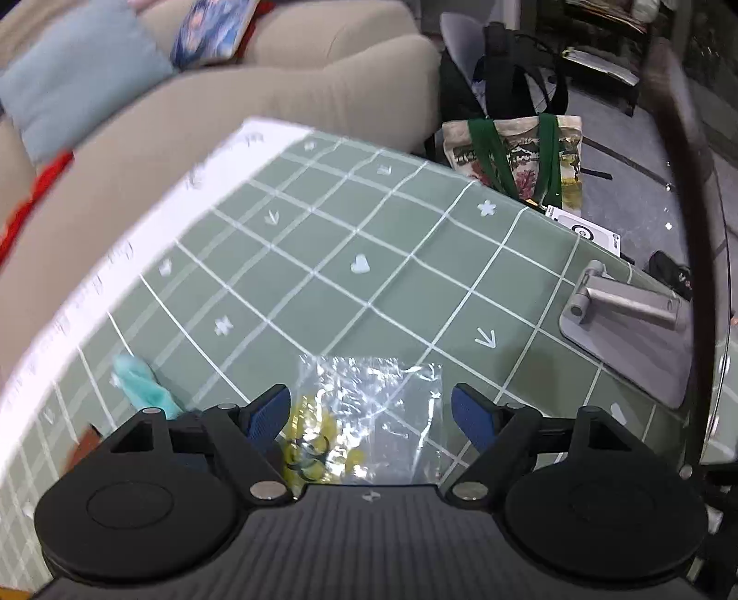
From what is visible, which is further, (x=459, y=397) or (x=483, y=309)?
(x=483, y=309)

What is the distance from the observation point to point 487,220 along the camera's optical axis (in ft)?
0.77

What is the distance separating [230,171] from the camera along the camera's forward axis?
0.32 meters

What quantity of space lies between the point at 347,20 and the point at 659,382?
0.73 m

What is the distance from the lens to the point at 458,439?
16.3cm

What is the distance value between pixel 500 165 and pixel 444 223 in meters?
0.50

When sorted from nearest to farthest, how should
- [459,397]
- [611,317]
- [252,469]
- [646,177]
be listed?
1. [252,469]
2. [459,397]
3. [611,317]
4. [646,177]

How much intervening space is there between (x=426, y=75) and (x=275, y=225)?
562mm

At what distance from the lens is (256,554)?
0.04 metres

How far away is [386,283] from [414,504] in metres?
0.17

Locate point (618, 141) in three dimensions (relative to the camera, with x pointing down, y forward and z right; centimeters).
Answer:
(-64.9, 96.4, 97.0)

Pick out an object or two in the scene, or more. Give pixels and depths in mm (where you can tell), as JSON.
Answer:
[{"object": "teal cloth", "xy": [143, 383], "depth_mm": 178}, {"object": "tote bag", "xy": [517, 153], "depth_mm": 606}, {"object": "beige sofa", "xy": [231, 101], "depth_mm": 446}, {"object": "clear plastic bag", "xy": [374, 405]}, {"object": "yellow biohazard label", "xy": [318, 448], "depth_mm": 167}, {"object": "grey stand", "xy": [632, 318]}]

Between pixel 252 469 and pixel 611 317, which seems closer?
pixel 252 469

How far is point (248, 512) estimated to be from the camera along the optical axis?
0.05 m

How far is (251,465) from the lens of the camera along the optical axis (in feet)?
0.21

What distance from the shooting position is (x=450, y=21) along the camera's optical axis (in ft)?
1.60

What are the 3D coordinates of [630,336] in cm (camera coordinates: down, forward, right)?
(1.8, 16.5, 15.8)

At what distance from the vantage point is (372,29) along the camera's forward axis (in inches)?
20.48
